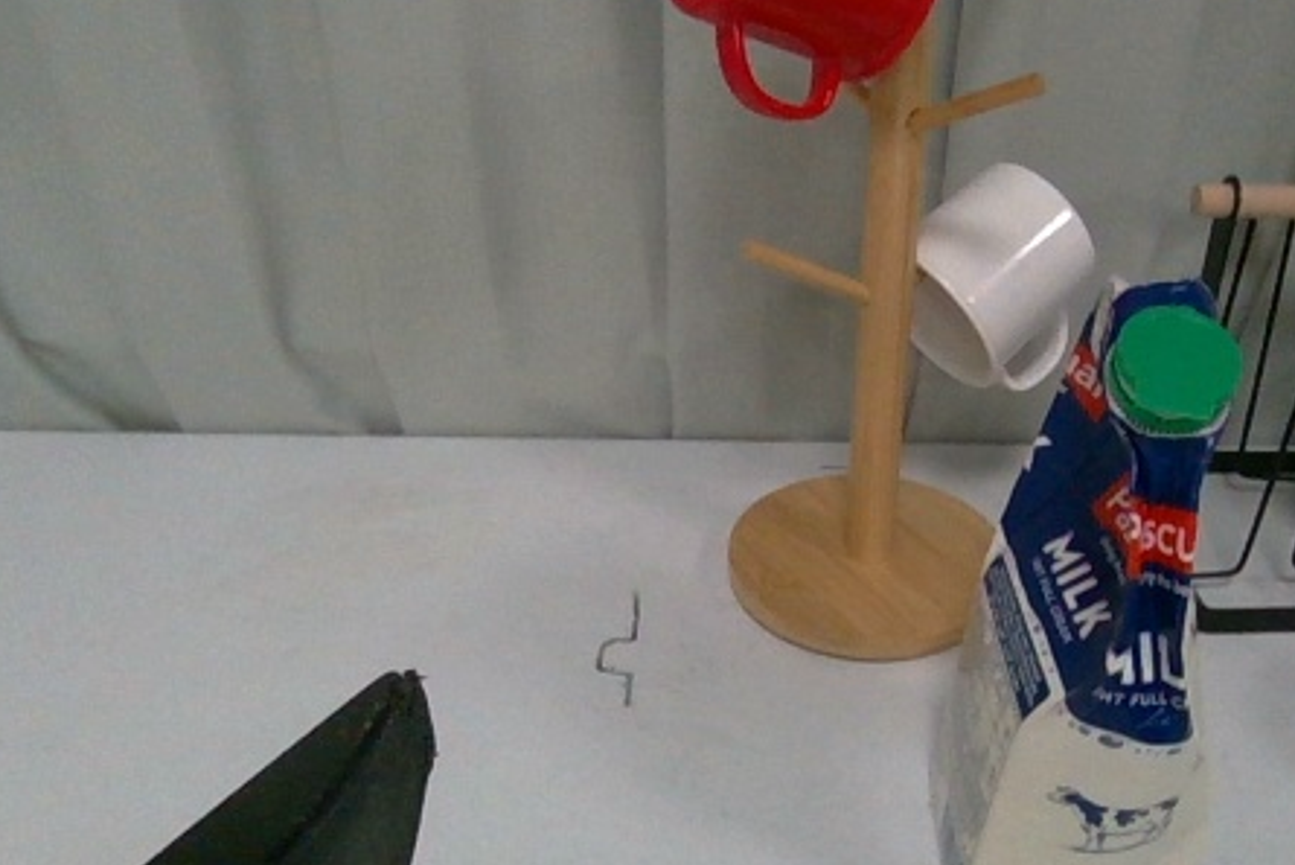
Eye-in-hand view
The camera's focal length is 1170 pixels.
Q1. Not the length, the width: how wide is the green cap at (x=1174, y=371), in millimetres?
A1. approximately 30 millimetres

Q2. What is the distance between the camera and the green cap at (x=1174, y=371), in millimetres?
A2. approximately 282 millimetres

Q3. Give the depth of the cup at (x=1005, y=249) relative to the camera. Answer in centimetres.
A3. approximately 46.9 centimetres

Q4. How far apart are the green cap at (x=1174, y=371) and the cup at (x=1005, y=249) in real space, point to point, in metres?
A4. approximately 0.196 metres

